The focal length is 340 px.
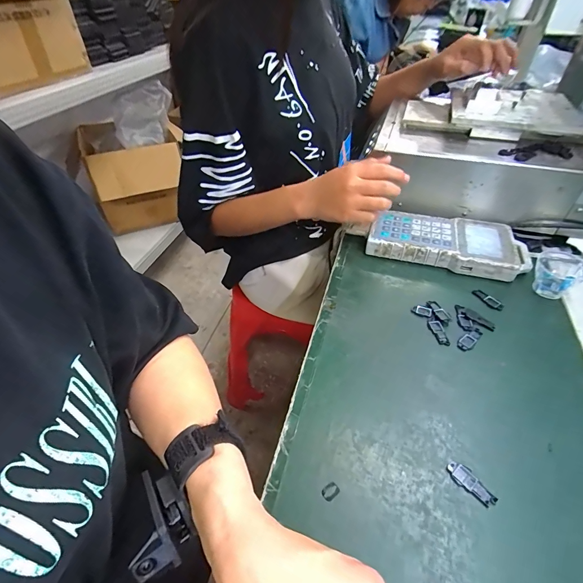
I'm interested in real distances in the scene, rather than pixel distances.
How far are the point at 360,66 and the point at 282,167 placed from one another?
0.322 metres

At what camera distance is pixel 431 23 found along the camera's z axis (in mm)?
1814

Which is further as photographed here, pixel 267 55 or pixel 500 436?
pixel 267 55

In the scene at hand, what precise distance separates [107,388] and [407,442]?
26.0 centimetres

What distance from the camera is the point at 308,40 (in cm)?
49.9

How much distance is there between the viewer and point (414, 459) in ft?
0.991

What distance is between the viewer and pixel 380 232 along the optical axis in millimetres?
500

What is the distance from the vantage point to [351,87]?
2.074ft

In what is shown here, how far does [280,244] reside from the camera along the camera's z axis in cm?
69.9

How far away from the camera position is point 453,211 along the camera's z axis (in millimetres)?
528

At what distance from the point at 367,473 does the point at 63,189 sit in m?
0.318

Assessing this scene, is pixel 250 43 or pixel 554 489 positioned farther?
pixel 250 43

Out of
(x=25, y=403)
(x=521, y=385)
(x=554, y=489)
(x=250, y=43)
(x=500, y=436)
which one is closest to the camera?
(x=25, y=403)

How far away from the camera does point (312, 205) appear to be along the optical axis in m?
0.488

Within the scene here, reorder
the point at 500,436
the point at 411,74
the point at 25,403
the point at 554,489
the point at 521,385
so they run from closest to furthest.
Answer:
the point at 25,403 < the point at 554,489 < the point at 500,436 < the point at 521,385 < the point at 411,74

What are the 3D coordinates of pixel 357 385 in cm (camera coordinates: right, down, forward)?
(7.1, 10.0, 36.1)

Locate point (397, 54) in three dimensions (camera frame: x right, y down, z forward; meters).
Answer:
(0.325, -0.722, 1.030)

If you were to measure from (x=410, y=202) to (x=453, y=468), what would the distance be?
394mm

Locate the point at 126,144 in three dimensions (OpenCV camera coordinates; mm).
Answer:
(-585, -521, 1196)

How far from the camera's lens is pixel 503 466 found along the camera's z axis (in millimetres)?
296

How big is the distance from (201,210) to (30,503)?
1.555ft

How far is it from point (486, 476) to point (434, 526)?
6.4cm
